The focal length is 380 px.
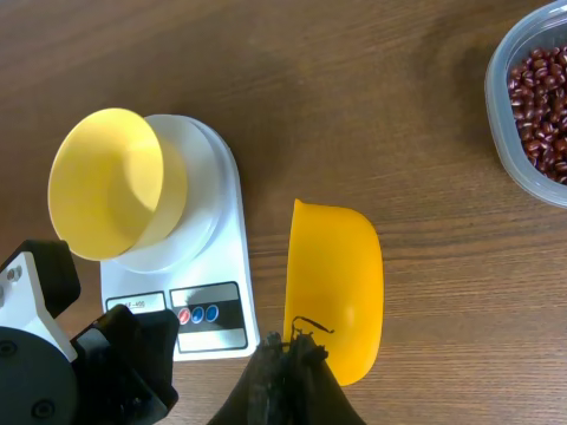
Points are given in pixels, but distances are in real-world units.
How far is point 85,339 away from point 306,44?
0.29 meters

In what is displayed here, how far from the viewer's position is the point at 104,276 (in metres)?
0.37

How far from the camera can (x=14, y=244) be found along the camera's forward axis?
0.45 m

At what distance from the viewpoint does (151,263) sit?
332 millimetres

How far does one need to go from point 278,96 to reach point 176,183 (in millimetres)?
126

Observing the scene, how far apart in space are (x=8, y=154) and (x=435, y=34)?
0.50 m

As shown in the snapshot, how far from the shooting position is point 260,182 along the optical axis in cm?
34.3

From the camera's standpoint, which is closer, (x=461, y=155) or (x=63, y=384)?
(x=63, y=384)

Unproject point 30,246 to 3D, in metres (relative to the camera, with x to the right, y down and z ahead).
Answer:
(-0.151, 0.020, 0.231)

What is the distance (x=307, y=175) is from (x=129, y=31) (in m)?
0.28

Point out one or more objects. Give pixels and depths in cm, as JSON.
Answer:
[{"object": "white scale", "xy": [227, 236], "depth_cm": 32.1}]

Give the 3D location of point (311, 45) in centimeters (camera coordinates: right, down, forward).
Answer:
(2.5, -15.0, 34.3)

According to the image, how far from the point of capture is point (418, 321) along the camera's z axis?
0.916ft

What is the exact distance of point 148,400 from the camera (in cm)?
21.3

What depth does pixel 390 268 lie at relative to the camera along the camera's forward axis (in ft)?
0.96

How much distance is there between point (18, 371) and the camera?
0.429 feet

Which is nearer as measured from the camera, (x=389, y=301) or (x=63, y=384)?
(x=63, y=384)

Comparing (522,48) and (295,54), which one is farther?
(295,54)
